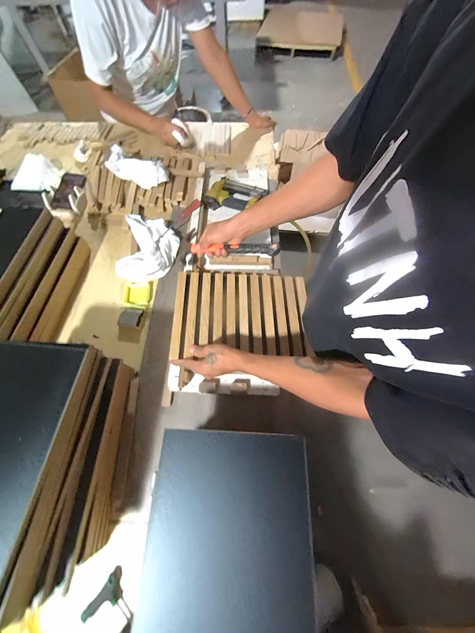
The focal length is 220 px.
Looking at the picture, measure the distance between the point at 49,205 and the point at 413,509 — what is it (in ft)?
6.302

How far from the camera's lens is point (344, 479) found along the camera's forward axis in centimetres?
114.9

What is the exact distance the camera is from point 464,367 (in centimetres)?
16.2

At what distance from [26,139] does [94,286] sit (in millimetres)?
877

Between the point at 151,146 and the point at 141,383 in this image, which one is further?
the point at 151,146

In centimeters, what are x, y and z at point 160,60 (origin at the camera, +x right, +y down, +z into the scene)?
(-28.4, -94.0, 80.5)

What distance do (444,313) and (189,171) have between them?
0.887 metres

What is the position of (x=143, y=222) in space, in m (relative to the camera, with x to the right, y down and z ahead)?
(-0.312, -0.311, 0.726)

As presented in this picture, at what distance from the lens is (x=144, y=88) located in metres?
0.848

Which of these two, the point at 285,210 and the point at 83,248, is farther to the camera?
the point at 83,248

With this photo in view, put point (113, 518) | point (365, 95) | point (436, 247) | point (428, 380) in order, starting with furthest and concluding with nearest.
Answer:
point (113, 518)
point (365, 95)
point (428, 380)
point (436, 247)

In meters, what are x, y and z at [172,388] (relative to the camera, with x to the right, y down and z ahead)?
(-0.146, 0.163, 0.495)

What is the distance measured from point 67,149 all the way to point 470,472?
1426 millimetres

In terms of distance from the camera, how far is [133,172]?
740 mm

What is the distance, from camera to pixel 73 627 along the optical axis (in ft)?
1.201

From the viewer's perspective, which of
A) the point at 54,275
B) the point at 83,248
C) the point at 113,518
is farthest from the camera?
the point at 83,248

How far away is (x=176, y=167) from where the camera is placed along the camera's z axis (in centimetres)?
81.0

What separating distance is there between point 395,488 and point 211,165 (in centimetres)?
169.3

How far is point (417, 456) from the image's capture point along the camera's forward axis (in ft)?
0.812

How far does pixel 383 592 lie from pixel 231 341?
4.401 ft

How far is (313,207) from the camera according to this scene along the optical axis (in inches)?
16.51

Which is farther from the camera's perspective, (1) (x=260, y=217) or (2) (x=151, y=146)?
(2) (x=151, y=146)

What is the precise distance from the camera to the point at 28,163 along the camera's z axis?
793mm
